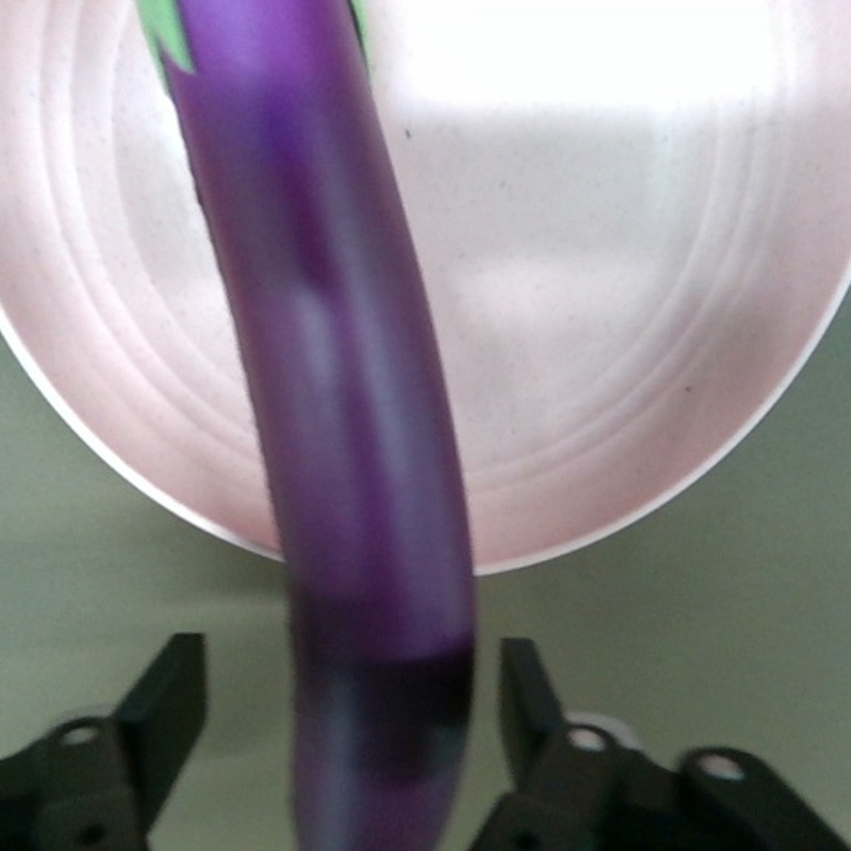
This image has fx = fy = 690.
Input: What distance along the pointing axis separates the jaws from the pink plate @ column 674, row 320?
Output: 0.020m
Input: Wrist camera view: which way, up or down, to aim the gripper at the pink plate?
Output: up
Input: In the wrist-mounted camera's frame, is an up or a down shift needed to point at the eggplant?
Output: up
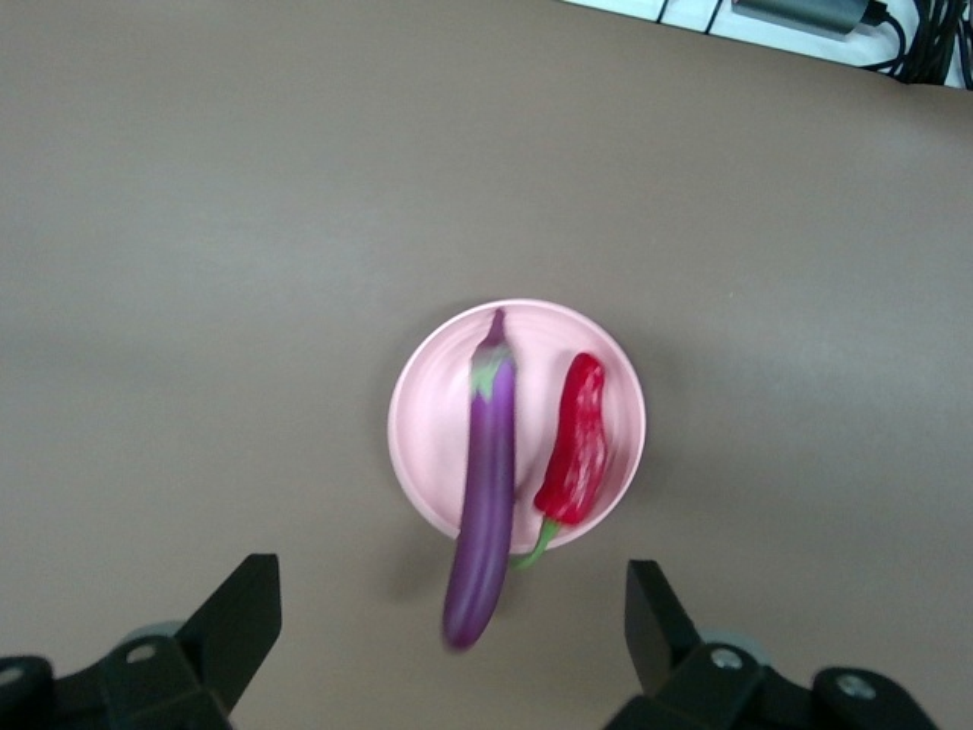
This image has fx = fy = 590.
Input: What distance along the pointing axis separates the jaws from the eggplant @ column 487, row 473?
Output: 0.274m
